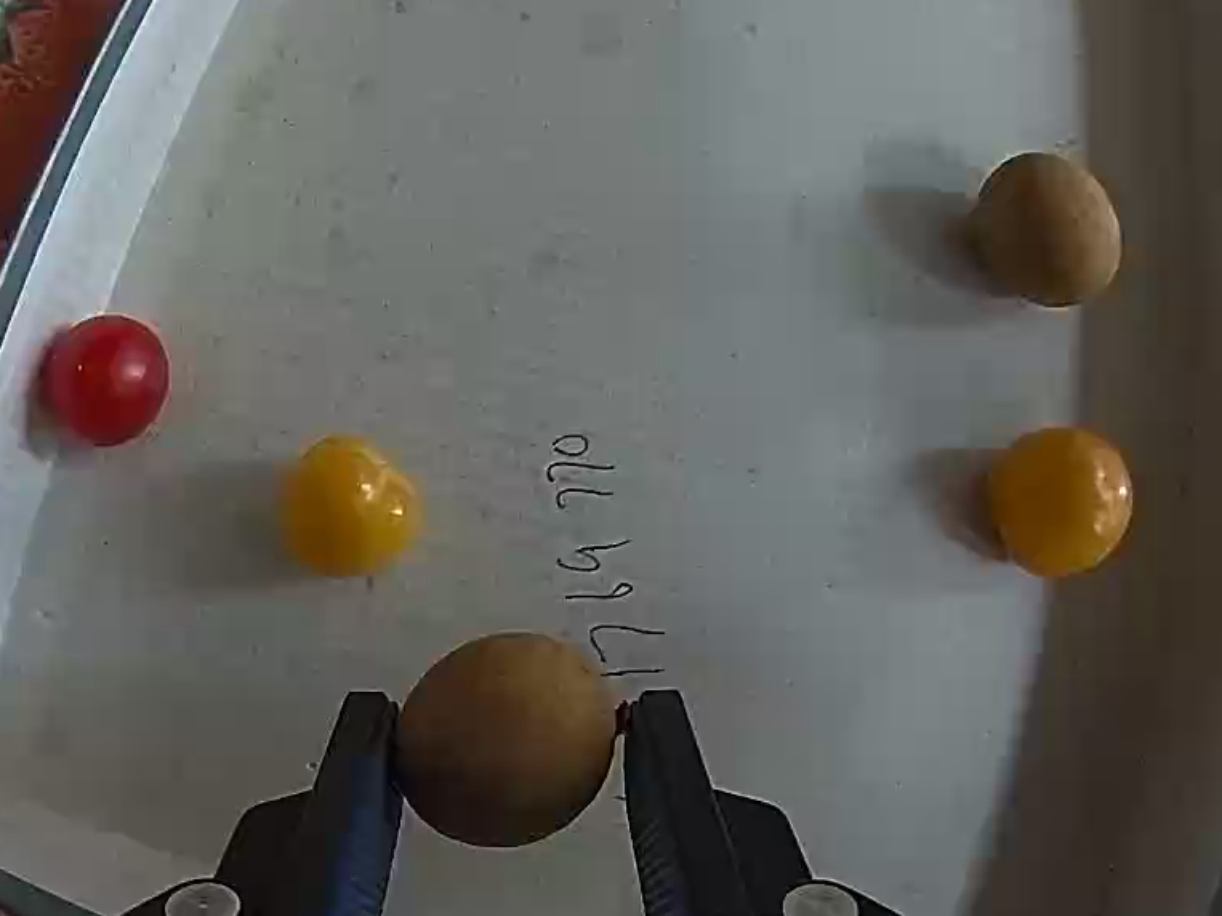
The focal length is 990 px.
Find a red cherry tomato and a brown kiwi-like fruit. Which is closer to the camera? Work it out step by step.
Red cherry tomato: at (100, 365), depth ≈ 14.0 cm
Brown kiwi-like fruit: at (508, 719), depth ≈ 10.7 cm
Depths: 10.7 < 14.0
Answer: brown kiwi-like fruit
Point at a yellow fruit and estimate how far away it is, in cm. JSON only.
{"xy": [1061, 495], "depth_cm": 13.9}
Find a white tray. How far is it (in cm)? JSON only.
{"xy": [553, 84], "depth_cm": 16.8}
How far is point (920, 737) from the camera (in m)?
0.150
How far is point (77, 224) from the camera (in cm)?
14.0
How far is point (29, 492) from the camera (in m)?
0.147
